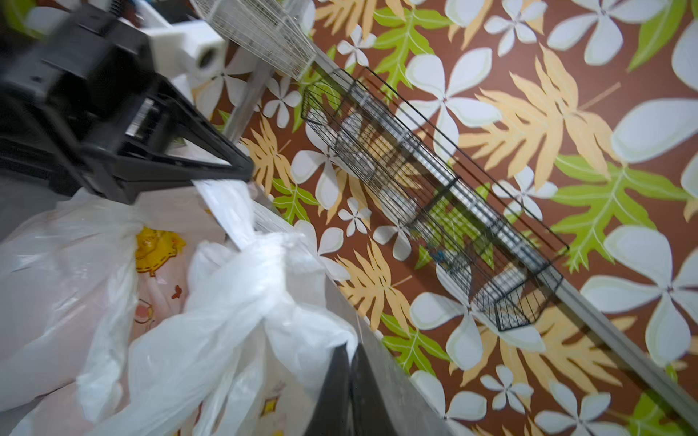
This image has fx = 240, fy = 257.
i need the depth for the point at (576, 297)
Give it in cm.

44.8 centimeters

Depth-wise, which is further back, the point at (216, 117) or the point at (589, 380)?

the point at (216, 117)

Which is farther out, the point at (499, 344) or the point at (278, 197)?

the point at (278, 197)

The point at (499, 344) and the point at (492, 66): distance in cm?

55.1 centimeters

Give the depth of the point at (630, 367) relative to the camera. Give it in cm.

44.8 centimeters

